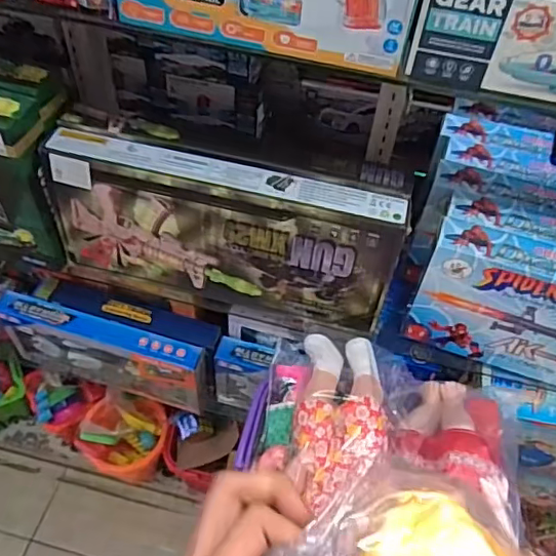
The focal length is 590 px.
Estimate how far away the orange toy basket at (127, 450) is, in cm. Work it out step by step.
Edges: (79, 423), (163, 451)
Physical size ~ 19.5 cm
Size in pixels = sqrt((163 - 79)**2 + (451 - 423)**2) = 89 px
Distance from the camera = focal length * physical size / size in pixels = 590 * 19.5 / 89 = 129.3 cm
